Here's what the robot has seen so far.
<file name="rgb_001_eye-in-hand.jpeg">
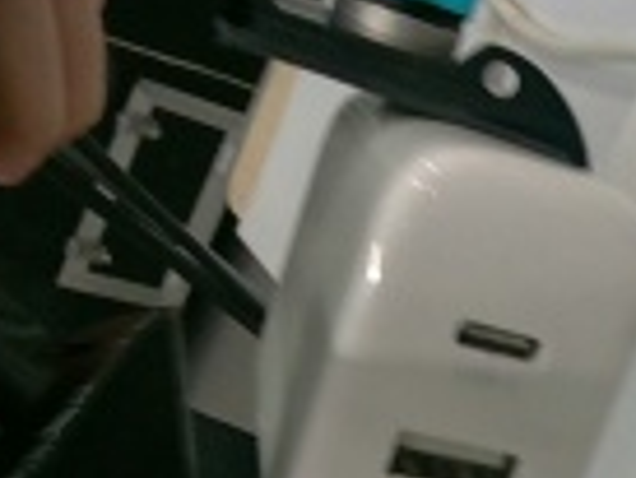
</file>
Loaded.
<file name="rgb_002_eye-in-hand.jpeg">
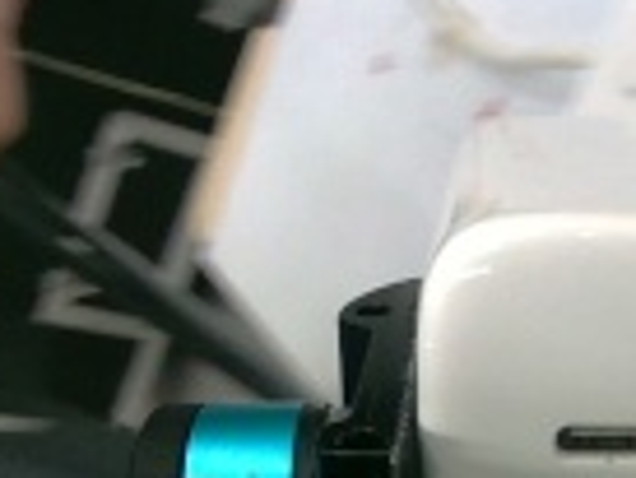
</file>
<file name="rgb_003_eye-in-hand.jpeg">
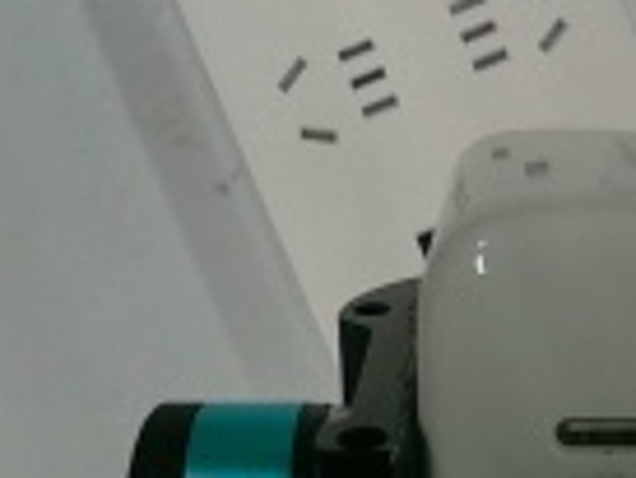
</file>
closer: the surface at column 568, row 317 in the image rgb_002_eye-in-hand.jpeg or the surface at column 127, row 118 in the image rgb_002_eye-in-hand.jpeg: the surface at column 568, row 317 in the image rgb_002_eye-in-hand.jpeg
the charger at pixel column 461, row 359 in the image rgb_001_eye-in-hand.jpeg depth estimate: 7.7 cm
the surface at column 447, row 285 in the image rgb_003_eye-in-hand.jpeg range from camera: 7.7 cm
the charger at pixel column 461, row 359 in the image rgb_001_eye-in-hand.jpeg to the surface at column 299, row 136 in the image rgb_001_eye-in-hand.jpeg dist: 50.2 cm
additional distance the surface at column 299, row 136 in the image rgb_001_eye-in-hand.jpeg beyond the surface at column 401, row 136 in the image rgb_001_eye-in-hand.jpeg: 49.3 cm
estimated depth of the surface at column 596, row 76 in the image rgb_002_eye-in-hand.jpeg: 29.2 cm
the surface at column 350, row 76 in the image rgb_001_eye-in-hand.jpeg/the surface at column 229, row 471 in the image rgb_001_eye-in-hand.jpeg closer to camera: the surface at column 350, row 76 in the image rgb_001_eye-in-hand.jpeg
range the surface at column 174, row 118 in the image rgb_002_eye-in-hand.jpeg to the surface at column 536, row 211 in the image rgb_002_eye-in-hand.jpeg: 221.8 cm
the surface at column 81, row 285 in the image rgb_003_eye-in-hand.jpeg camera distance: 24.9 cm
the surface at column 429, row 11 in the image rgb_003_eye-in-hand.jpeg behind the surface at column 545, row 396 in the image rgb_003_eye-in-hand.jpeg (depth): 13.5 cm
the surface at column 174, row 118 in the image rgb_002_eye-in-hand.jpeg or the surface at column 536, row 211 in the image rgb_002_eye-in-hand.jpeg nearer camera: the surface at column 536, row 211 in the image rgb_002_eye-in-hand.jpeg
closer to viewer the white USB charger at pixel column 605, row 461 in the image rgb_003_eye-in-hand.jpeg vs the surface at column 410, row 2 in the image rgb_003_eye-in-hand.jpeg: the white USB charger at pixel column 605, row 461 in the image rgb_003_eye-in-hand.jpeg
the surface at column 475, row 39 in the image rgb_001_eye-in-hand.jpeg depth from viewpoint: 43.2 cm
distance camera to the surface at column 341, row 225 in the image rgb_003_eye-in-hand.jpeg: 21.4 cm
